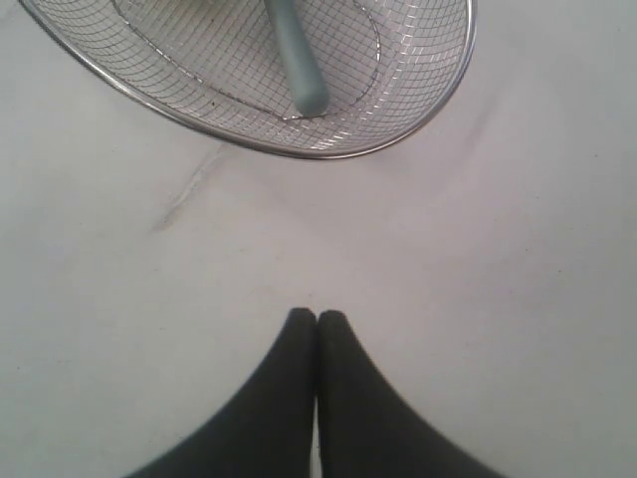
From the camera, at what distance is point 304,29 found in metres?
0.354

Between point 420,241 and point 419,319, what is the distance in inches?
2.05

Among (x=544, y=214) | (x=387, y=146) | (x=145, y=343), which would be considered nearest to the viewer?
(x=387, y=146)

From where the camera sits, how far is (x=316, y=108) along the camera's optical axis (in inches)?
12.48

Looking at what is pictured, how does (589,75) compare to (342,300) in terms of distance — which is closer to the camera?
(342,300)

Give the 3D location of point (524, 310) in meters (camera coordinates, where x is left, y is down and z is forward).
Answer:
(-0.139, 0.063, 0.334)

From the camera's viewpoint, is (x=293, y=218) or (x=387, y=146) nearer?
(x=387, y=146)

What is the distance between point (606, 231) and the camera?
34.8cm

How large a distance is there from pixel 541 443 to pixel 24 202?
0.370m

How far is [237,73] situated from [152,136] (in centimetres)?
7.3

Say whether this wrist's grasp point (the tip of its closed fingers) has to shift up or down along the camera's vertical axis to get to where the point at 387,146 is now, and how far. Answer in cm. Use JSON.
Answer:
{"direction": "up", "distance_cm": 7.2}

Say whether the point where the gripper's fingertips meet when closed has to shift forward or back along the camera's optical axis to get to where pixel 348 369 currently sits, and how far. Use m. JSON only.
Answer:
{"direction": "back", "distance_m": 0.033}

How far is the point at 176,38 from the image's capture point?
0.345 metres

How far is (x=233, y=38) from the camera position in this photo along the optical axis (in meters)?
0.349

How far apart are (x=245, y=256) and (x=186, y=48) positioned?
151 mm

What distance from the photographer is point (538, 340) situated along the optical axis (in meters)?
0.331

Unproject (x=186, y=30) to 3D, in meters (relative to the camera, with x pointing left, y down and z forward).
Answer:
(0.092, -0.131, 0.347)

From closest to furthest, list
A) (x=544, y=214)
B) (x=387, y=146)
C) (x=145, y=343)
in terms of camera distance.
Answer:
(x=387, y=146)
(x=145, y=343)
(x=544, y=214)

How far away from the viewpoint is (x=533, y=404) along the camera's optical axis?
0.323 metres

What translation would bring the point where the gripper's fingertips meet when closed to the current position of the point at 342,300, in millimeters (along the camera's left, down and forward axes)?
(-17, 23, 206)

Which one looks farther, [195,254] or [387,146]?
[195,254]

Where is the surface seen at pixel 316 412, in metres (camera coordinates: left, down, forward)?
(0.000, 0.039, 0.099)

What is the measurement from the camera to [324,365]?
91 millimetres

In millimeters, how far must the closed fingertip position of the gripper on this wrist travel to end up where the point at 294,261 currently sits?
209

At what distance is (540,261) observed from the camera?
340 millimetres

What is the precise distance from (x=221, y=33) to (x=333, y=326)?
29.6 centimetres
